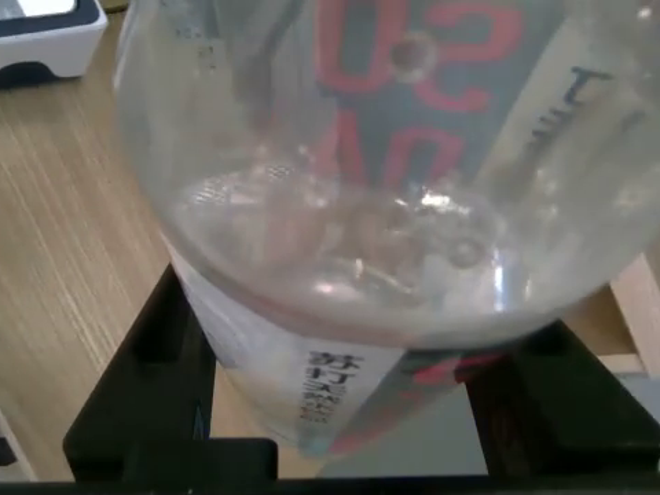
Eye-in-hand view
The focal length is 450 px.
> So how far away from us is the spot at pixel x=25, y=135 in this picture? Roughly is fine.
Approx. 12 inches
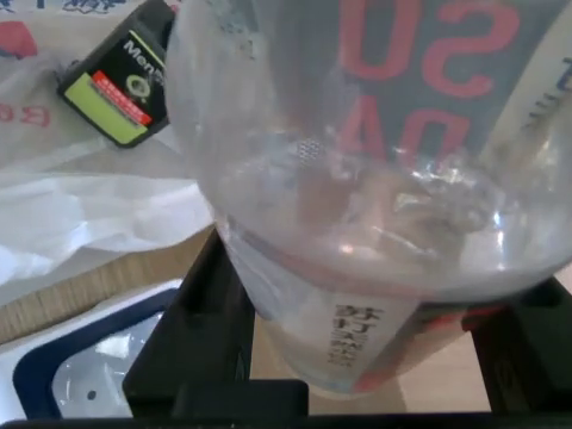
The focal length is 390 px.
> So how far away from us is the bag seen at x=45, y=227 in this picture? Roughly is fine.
Approx. 8 inches
